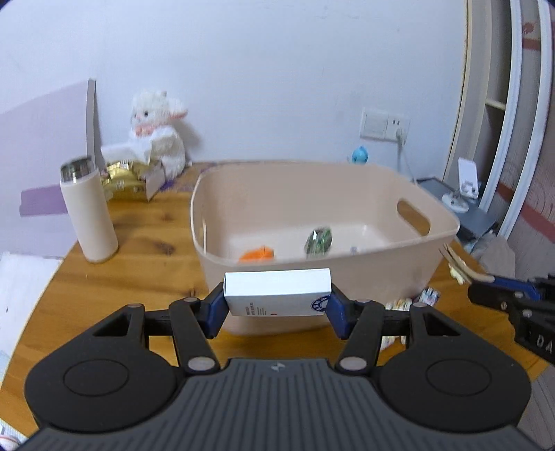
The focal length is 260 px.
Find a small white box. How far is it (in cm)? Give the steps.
Pixel: (278, 293)
Endpoints: (224, 296), (331, 291)
Apparent size = √((331 - 224)² + (296 - 291)²) = 107 px
Real size ≈ 5.4 cm
Distance from the camera = focal length · real size / apparent size = 260 · 5.4 / 107 = 13.1 cm
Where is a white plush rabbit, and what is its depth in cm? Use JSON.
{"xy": [156, 128], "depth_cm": 53.2}
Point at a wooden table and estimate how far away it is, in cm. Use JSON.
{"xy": [146, 264], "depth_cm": 34.1}
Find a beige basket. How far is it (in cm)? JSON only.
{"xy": [399, 278], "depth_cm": 24.3}
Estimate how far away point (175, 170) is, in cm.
59.1
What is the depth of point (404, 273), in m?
0.242
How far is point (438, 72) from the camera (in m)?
0.620
